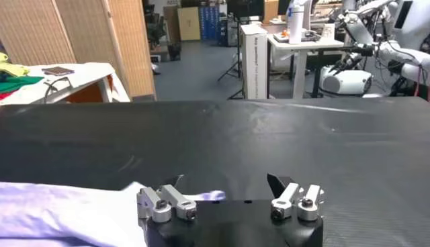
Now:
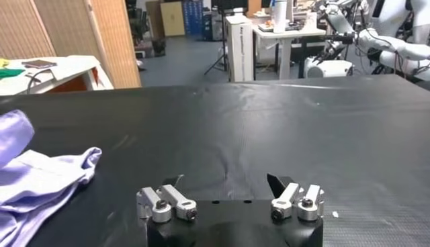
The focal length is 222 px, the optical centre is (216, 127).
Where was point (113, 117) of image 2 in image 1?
[122, 134]
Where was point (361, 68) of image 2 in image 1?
[381, 79]
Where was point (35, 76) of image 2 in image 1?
[53, 84]
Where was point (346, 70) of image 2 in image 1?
[364, 80]
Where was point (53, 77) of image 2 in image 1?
[69, 85]
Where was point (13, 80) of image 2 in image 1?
[32, 87]
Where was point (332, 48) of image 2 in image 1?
[350, 59]
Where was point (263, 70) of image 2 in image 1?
[277, 78]
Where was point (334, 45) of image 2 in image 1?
[352, 55]
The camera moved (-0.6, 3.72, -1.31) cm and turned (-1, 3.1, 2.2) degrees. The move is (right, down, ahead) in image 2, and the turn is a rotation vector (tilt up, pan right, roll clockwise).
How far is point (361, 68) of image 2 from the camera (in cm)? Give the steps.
In image 1: (381, 79)
Lens distortion: small
Corrected for the turn = (381, 79) rotated by (1, -3.1, -2.2) degrees = (362, 71)
Disparity in y = 71 - 68 = 3 px, too small to triangulate
Estimated depth: about 305.2 cm
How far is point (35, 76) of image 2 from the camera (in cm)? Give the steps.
In image 1: (53, 84)
Lens distortion: small
Corrected for the turn = (53, 84) rotated by (1, -3.1, -2.2) degrees = (31, 85)
Disparity in y = 85 - 76 = 9 px, too small to triangulate
Estimated depth: about 85.9 cm
